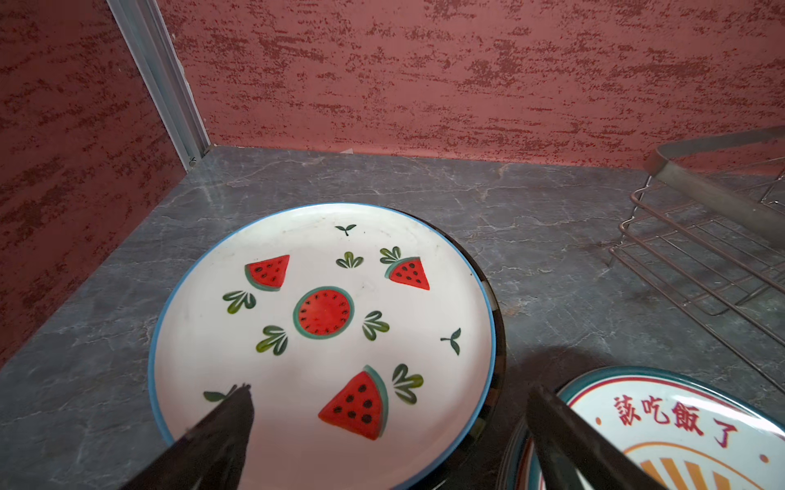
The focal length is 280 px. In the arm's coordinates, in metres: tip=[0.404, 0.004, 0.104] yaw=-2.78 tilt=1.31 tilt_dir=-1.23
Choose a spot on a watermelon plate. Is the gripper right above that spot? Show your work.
Watermelon plate: pixel (323, 317)
Going straight down, the gripper lands at: (381, 453)
Gap right in the image ≈ -0.040 m
Gap up in the image ≈ 0.073 m
Image right, in the arm's axes = (cos(yaw), sin(yaw)) = (cos(-2.78), sin(-2.78)) = (-0.935, -0.354)
Image up, in the arm's axes = (-sin(yaw), cos(yaw)) = (0.354, -0.935)
Move = gap right × image right + gap up × image up = -0.040 × (-0.935, -0.354) + 0.073 × (0.354, -0.935) = (0.063, -0.054) m
New position = tip + move = (0.404, 0.004) + (0.063, -0.054) = (0.467, -0.050) m
Distance to move = √(0.063² + (-0.054)²) = 0.083 m
Lined up (within 0.02 m)? 0.083 ≥ 0.02, so no
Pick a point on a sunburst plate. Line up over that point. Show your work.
Sunburst plate: pixel (680, 428)
Going straight down, the gripper lands at: (381, 453)
Gap right in the image ≈ 0.167 m
Gap up in the image ≈ 0.013 m
Image right, in the arm's axes = (cos(yaw), sin(yaw)) = (cos(-2.78), sin(-2.78)) = (-0.935, -0.354)
Image up, in the arm's axes = (-sin(yaw), cos(yaw)) = (0.354, -0.935)
Move = gap right × image right + gap up × image up = 0.167 × (-0.935, -0.354) + 0.013 × (0.354, -0.935) = (-0.152, -0.071) m
New position = tip + move = (0.404, 0.004) + (-0.152, -0.071) = (0.252, -0.067) m
Distance to move = √((-0.152)² + (-0.071)²) = 0.168 m
Lined up before moving (within 0.02 m)? 0.168 ≥ 0.02, so no
